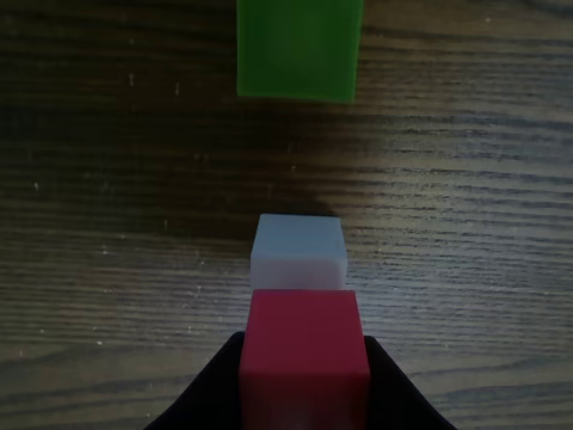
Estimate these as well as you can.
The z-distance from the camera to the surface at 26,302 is 5.7 in.
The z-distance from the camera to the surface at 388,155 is 4.6 in.
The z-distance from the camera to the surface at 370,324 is 5.6 in.
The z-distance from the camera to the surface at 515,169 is 4.6 in.
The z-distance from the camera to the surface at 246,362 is 3.0 in.
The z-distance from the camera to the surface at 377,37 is 4.1 in.
